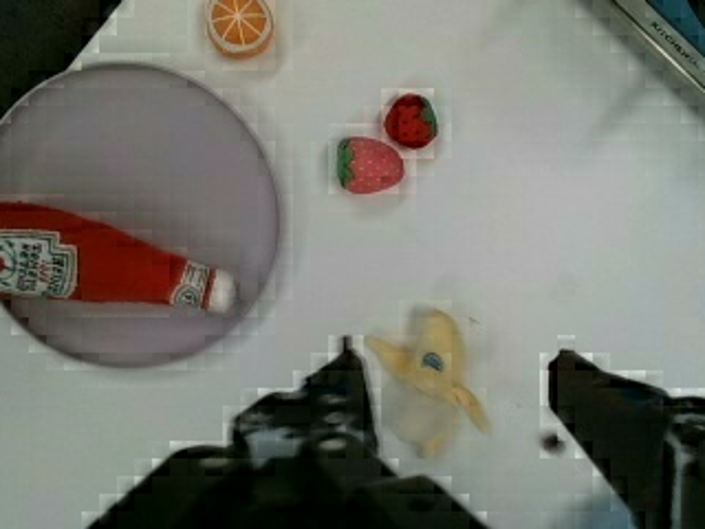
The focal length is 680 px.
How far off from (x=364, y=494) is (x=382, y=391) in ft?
1.538

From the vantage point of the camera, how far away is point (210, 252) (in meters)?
0.528

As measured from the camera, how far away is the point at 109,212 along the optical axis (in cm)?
52.3

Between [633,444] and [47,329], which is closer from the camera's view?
[633,444]

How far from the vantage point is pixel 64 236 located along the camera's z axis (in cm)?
46.5

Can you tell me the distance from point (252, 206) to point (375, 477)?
44.5 centimetres

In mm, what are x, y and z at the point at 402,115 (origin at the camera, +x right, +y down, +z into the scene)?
(39, -118, 540)

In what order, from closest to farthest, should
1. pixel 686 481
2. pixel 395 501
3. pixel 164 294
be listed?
1. pixel 395 501
2. pixel 686 481
3. pixel 164 294

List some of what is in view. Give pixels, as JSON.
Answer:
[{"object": "banana", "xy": [430, 373]}, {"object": "table", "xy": [567, 221]}]

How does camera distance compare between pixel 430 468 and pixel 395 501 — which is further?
pixel 430 468

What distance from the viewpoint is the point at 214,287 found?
0.496 metres

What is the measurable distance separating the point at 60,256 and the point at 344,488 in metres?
0.421

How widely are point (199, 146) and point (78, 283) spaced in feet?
0.458

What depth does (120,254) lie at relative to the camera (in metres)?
0.474

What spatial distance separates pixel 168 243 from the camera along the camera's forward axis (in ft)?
1.730

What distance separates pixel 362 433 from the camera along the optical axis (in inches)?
4.69

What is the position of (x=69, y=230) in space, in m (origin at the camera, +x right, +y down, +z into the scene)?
(-0.197, -0.024, 0.467)

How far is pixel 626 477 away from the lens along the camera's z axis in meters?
0.144
